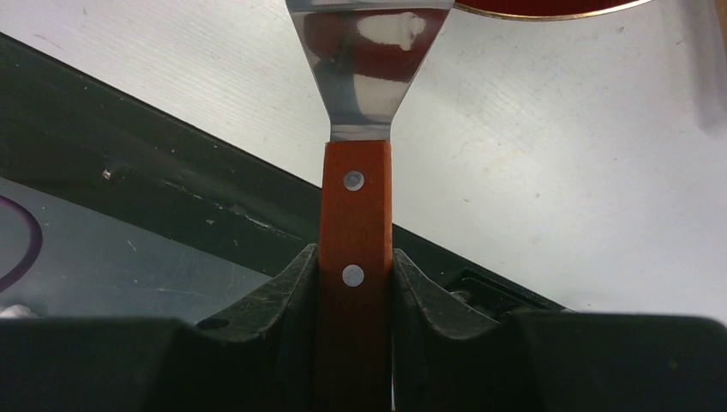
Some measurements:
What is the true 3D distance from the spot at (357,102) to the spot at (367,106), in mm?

Approximately 4 mm.

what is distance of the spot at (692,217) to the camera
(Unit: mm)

Approximately 316 mm.

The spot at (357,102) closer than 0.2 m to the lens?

Yes.

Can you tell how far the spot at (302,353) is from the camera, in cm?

Approximately 8.6 cm.

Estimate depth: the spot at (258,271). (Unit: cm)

Approximately 38.3 cm.

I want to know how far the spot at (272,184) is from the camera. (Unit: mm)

Approximately 305 mm.

